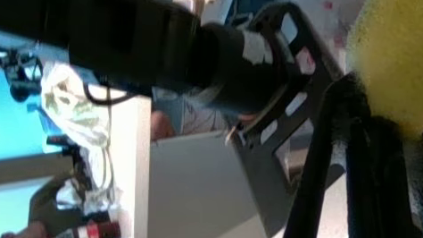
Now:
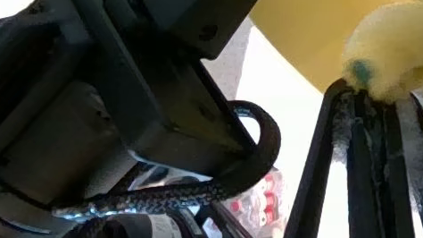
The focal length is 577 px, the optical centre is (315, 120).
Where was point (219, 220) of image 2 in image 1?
[315, 53]
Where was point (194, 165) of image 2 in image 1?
moved
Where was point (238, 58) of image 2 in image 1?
out of view
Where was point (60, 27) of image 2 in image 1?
moved
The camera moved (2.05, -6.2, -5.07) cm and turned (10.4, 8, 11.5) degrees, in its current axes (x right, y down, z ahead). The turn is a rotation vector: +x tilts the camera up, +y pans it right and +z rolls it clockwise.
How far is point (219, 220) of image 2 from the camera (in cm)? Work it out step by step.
Same point in image 1: (315, 53)
Lens distortion: small
Without the rotation = (315, 53) rotated by (-10.4, -8, -11.5) degrees = (231, 167)
Disparity in y = 167 - 220 = -53 px
Pixels from centre = 167 - 120 = 47 px
Depth = (focal length * move down - pixels from centre * move ahead) / disparity = (577 * (-6.2) - 47 * (-5.07)) / (-53) = (-3577.4 - (-238.29)) / (-53) = -3339.11 / (-53) = 63.0 cm
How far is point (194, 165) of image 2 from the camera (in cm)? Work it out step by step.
Same point in image 1: it moved, so can't triangulate
Depth ≈ 18.9 cm
